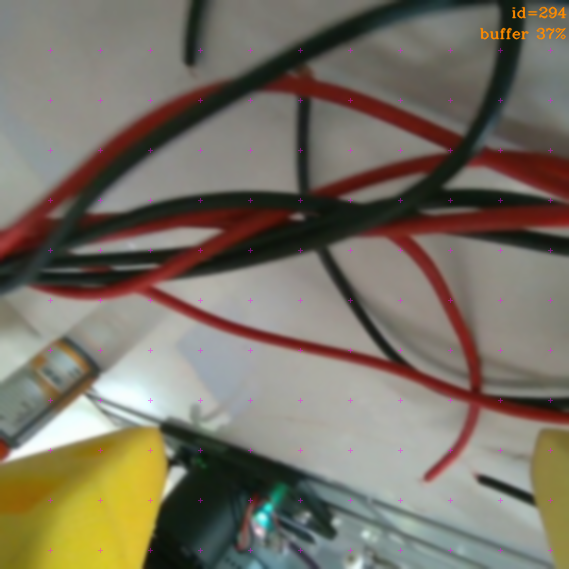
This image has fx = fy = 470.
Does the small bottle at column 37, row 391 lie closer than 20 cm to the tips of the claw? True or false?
False
